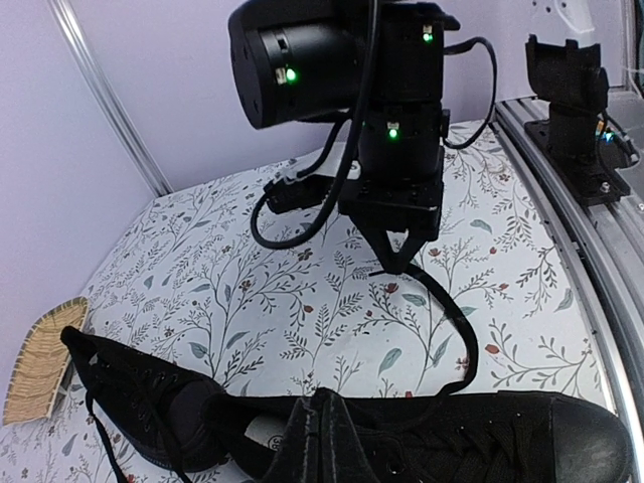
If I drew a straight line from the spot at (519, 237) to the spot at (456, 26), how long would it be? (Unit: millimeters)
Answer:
~205 mm
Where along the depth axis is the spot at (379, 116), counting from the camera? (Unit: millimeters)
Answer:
Its depth is about 195 mm.
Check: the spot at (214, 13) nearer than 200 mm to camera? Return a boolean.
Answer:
False
